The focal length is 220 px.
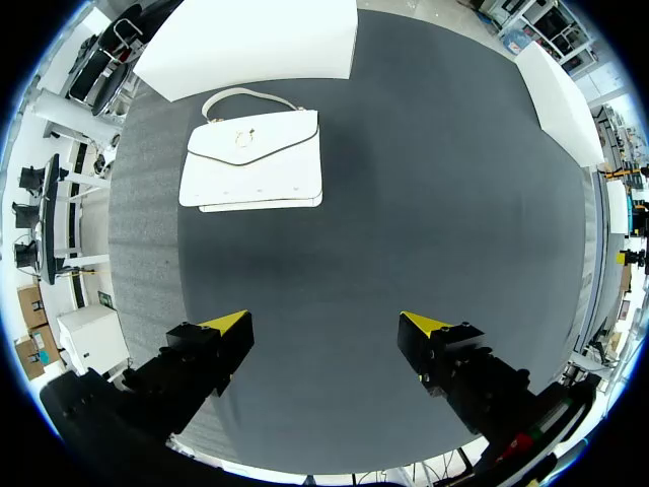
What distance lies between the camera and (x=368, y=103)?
30.4 cm

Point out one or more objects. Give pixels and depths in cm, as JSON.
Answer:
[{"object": "handle", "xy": [235, 91], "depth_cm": 29.7}]

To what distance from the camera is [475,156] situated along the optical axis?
0.306m

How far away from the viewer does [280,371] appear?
0.324 m

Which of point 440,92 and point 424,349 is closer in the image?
point 424,349

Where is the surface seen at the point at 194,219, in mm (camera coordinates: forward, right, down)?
(315, -220, -37)

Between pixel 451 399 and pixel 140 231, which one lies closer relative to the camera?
pixel 451 399

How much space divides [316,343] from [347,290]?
4.04 inches

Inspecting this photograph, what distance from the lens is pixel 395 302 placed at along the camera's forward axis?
31.7 centimetres

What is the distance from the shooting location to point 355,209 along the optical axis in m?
0.312

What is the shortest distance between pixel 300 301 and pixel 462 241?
0.945 ft

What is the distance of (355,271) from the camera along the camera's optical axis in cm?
31.6

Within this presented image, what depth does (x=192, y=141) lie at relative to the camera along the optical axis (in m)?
0.248

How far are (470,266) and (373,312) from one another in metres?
0.192

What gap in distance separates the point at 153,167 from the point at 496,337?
31.53 inches

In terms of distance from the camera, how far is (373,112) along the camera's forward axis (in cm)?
30.5

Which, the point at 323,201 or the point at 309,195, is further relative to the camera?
the point at 323,201

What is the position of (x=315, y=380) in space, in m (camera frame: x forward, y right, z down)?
(0.324, -0.015, 0.248)
